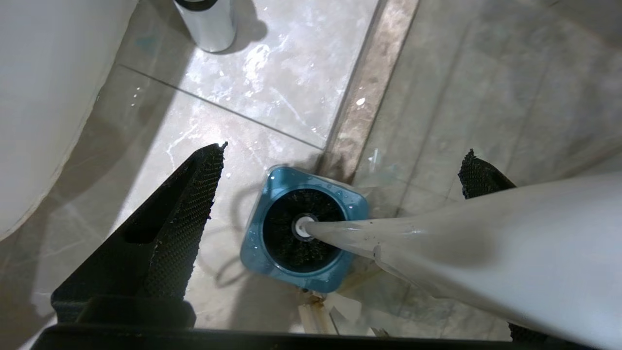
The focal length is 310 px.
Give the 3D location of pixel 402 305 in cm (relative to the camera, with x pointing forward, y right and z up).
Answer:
(48.0, 13.6, -20.0)

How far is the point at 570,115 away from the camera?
0.534 m

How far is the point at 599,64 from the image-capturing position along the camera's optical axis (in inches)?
21.50

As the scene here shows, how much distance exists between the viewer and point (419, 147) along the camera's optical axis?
0.484 meters

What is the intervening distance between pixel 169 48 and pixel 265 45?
132 millimetres

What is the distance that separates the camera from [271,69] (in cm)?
45.7

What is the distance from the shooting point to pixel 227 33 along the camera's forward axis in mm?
399

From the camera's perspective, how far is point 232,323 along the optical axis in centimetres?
44.9

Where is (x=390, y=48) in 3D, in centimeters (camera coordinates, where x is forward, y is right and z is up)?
(43.7, 10.7, 17.7)

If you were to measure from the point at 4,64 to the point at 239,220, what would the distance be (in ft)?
0.964

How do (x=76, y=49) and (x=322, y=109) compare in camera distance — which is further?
(x=322, y=109)

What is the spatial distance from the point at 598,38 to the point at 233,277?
736 mm

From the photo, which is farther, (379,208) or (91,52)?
(379,208)

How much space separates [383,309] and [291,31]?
17.36 inches

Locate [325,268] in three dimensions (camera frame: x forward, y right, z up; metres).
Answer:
(0.296, 0.011, -0.089)

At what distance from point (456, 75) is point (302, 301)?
41.6 centimetres

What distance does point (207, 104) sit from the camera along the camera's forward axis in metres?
0.441

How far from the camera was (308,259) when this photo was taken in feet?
0.982

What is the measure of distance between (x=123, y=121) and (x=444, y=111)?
472mm

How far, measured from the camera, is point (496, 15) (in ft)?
1.668
